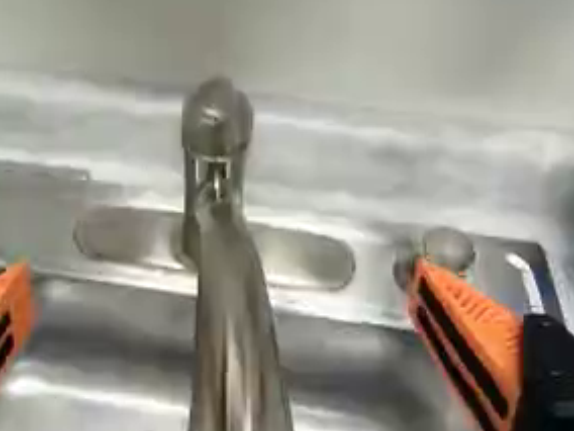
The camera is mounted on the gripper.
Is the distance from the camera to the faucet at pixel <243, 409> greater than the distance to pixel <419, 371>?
No.
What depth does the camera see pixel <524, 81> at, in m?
Approximately 0.414 m.
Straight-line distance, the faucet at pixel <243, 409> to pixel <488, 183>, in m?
0.362 m or so.
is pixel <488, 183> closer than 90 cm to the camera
Yes.
